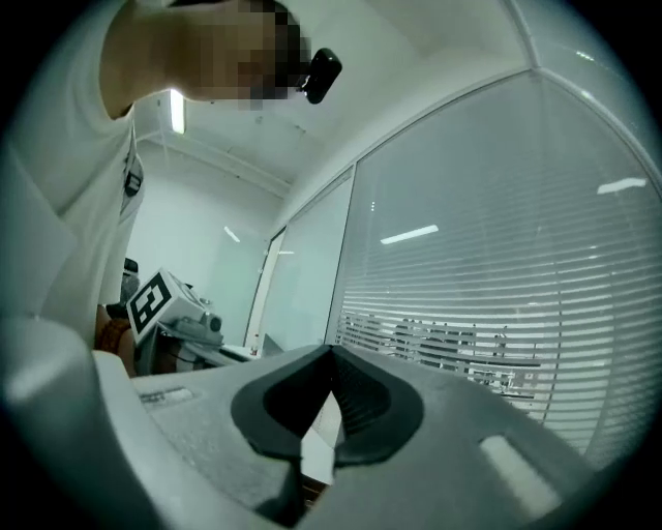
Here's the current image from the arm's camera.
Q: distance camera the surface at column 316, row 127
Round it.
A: Approximately 1.59 meters.
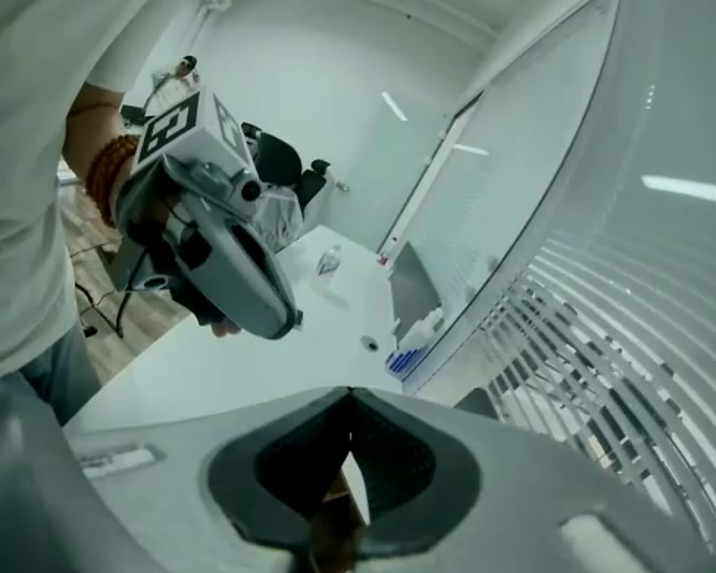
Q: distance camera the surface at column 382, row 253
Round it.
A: Approximately 1.29 meters.
